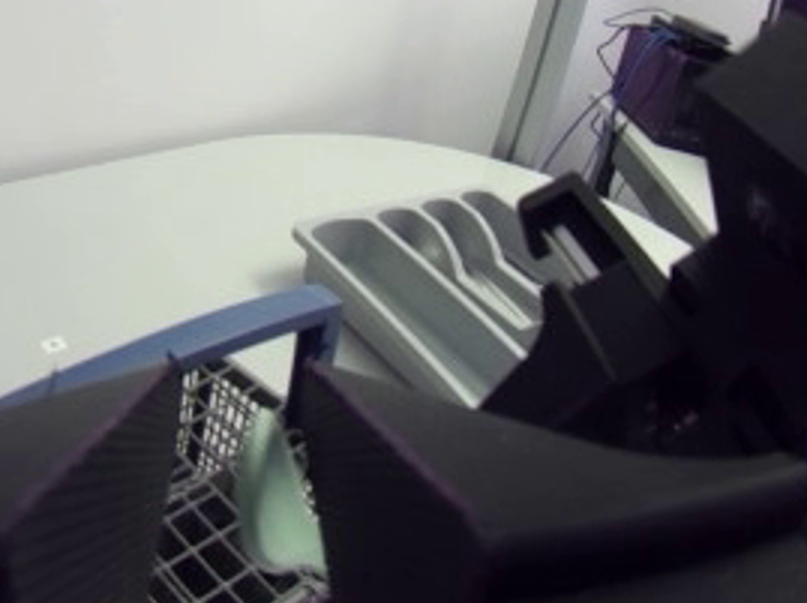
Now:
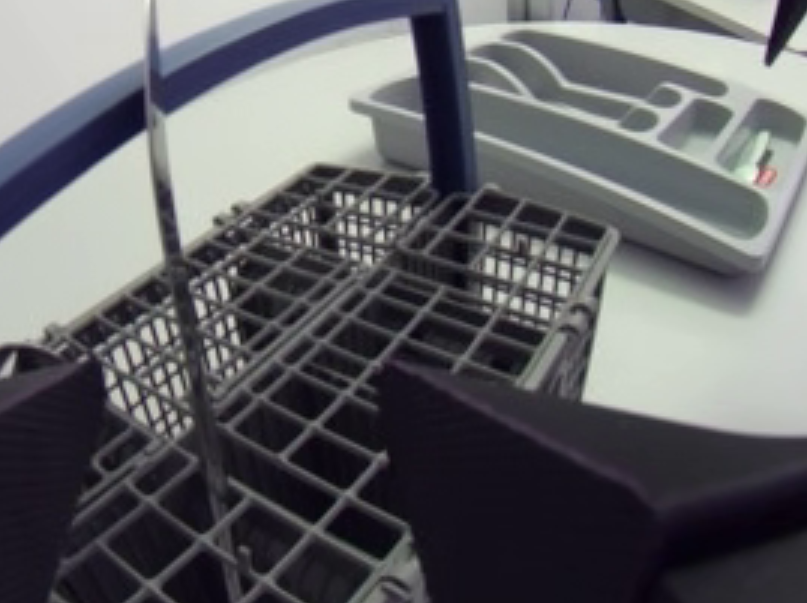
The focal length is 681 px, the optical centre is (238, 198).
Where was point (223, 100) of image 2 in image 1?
[193, 165]
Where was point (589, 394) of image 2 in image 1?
hidden
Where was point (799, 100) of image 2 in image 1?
hidden
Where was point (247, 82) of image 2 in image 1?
[222, 152]
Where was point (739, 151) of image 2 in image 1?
hidden
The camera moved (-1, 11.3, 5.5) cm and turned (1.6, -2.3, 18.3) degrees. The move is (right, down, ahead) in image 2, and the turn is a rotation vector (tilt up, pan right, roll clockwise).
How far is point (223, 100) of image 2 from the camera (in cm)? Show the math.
Same point in image 1: (193, 165)
Lens distortion: small
Without the rotation = (193, 165) rotated by (-1.6, 2.3, -18.3) degrees = (215, 195)
Disparity in y = 195 − 100 = 95 px
Pixels from centre = 195 − 198 = -3 px
Depth = (focal length × move down − pixels from centre × move ahead) / disparity = (681 × 11.3 − (-3) × 5.5) / 95 = (7695.3 − (-16.5)) / 95 = 7711.8 / 95 = 81.2 cm
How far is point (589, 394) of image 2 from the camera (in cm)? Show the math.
Same point in image 1: hidden, so can't triangulate
Estimated depth ≈ 30.5 cm
